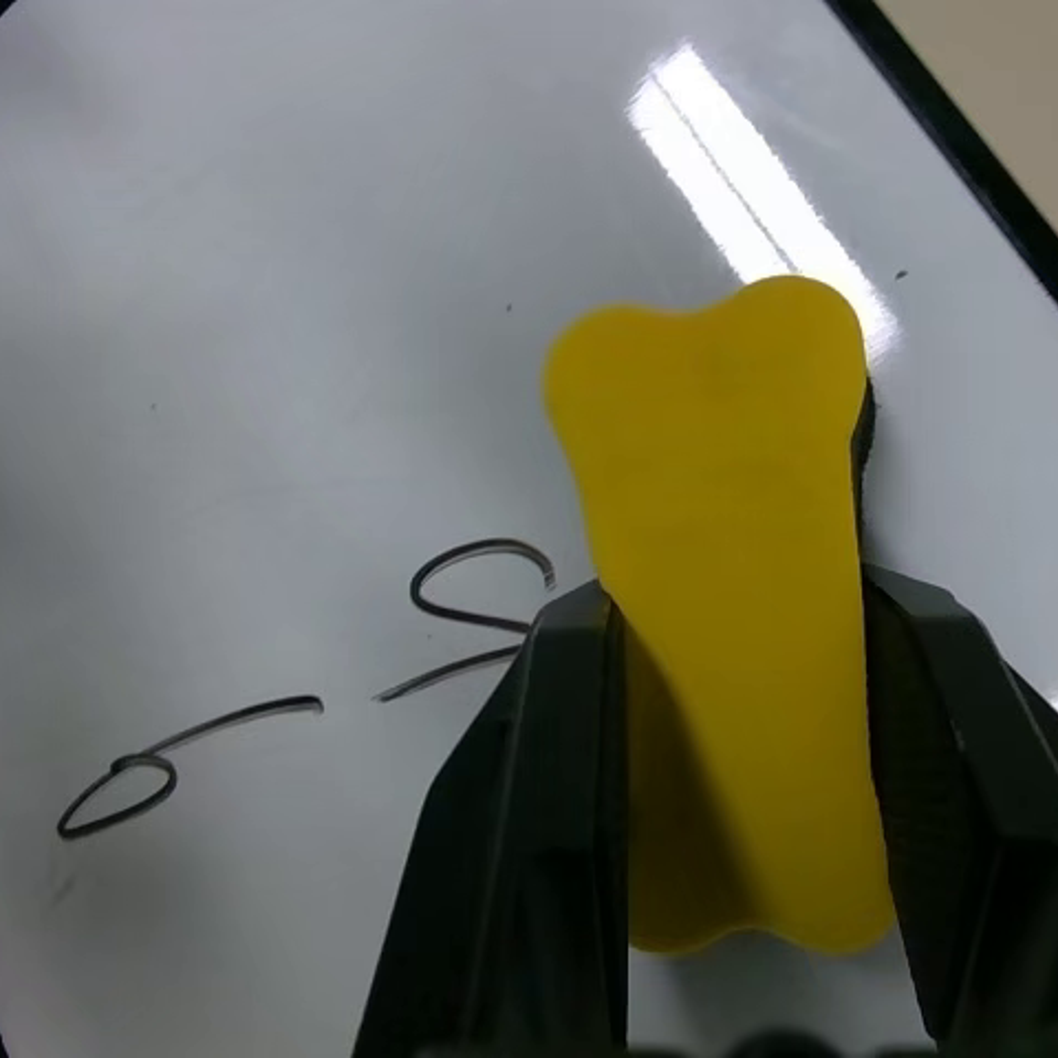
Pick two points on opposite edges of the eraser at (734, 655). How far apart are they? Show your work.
True size ≈ 6.4 cm
Edges: (697, 312), (765, 930)
Size in the image = sqrt((765 - 697)^2 + (930 - 312)^2) = 622 px
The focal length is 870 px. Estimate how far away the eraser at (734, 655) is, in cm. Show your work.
Depth = focal length * true size / size in the image = 870 * 6.4 / 622 = 9.0 cm
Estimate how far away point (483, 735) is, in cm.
7.2
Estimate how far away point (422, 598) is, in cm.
12.2
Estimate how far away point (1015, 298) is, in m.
0.10
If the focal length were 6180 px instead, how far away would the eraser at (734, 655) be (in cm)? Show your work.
Depth = focal length * true size / size in the image = 6180 * 6.4 / 622 = 63.6 cm
